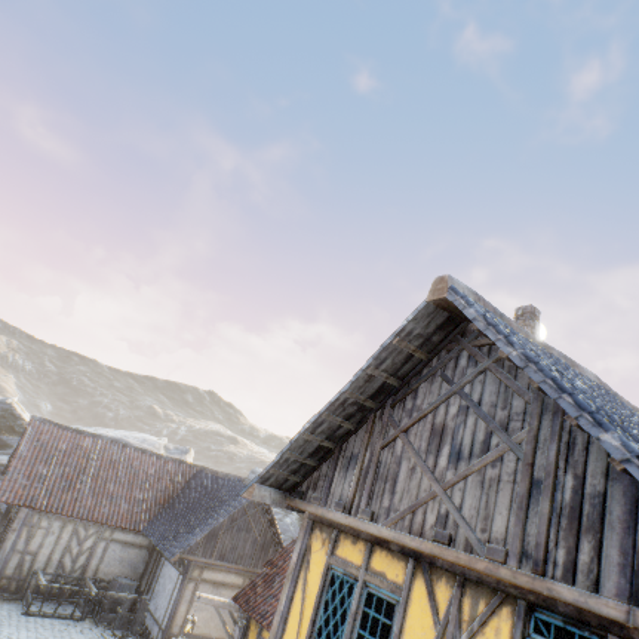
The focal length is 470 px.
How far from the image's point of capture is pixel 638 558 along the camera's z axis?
340 centimetres

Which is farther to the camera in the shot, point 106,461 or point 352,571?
point 106,461

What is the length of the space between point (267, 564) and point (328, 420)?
9.38 meters

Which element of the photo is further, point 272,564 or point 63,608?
point 63,608

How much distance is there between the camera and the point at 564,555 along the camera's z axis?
383cm

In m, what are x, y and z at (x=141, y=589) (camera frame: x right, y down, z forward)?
(-7.16, 11.02, 19.08)

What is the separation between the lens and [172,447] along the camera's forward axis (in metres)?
41.5

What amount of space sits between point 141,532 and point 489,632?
60.9ft

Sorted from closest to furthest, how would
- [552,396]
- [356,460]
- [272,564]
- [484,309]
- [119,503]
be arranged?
[552,396], [484,309], [356,460], [272,564], [119,503]

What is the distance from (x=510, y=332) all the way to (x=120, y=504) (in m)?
19.5

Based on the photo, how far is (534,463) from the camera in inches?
173

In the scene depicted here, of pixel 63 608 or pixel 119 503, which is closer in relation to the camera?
pixel 63 608

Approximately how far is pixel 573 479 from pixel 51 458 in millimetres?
20895

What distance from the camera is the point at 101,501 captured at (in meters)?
19.4

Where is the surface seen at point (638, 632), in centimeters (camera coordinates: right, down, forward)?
(238, 234, 336)

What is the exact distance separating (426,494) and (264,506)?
14.1m

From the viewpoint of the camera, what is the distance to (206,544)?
16856mm

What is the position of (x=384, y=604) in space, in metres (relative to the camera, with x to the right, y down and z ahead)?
(0.78, 3.37, 5.43)

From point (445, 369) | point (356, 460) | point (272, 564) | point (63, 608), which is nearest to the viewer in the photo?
point (445, 369)

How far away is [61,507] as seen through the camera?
18254 millimetres

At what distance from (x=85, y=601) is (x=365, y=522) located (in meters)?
15.6

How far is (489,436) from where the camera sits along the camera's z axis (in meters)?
4.96

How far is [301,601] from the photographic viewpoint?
21.7 ft
